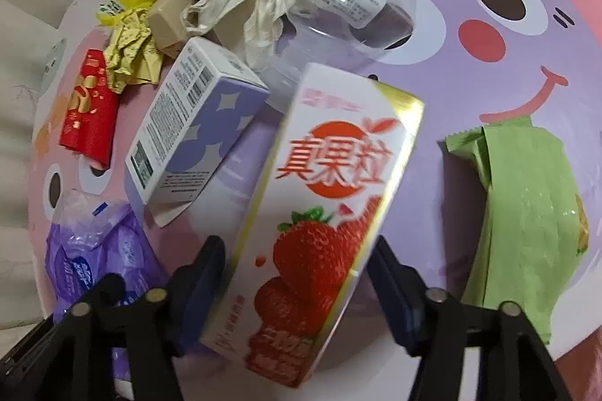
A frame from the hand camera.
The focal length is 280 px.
If the camera panned left, would the lilac box seen at (x=208, y=99)'s distance from the centre of the view grow? Format: JSON
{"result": "no"}

Would lifting the lilac box seen at (x=208, y=99) straight up in the picture leave it on the right side of the image? Format: JSON
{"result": "no"}

